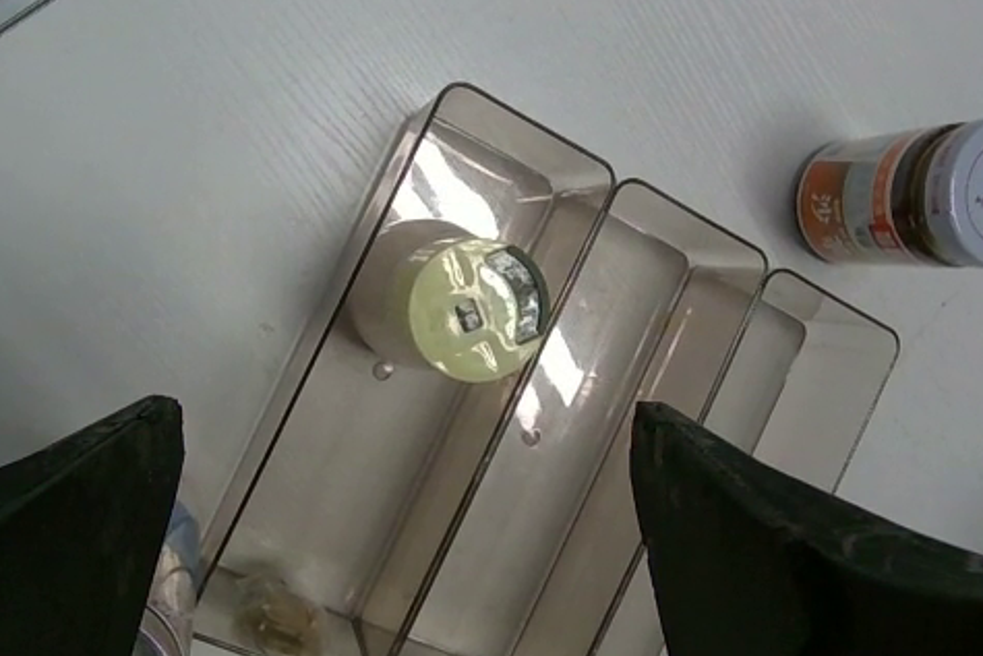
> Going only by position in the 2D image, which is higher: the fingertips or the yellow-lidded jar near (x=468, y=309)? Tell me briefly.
The yellow-lidded jar near (x=468, y=309) is higher in the 2D image.
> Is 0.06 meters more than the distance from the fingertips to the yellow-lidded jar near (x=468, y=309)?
No
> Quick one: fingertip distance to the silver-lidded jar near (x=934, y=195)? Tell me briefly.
About 0.279 meters straight-line.
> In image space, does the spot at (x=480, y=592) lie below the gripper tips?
Yes.
